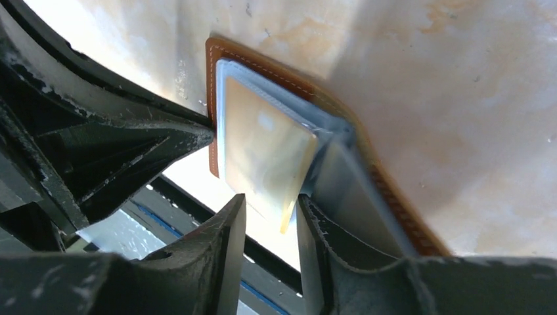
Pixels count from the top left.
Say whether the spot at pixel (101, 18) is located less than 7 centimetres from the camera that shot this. No.
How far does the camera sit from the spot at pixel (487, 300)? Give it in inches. About 1.2 inches.
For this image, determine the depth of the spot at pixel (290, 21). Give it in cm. About 11.0 centimetres.
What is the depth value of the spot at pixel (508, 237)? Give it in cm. About 11.8 centimetres.
